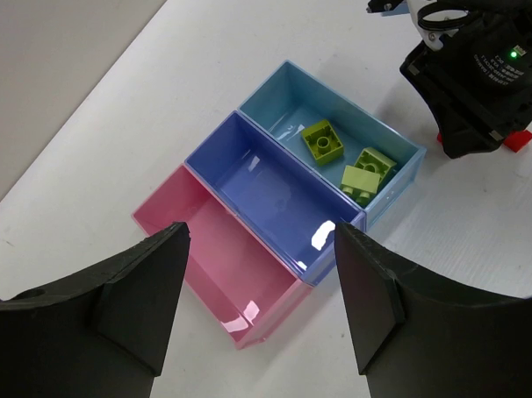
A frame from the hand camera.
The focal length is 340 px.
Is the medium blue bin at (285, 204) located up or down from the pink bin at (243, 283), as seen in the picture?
Up.
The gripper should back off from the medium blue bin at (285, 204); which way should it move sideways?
Left.
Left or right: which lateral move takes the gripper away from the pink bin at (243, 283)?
Right.
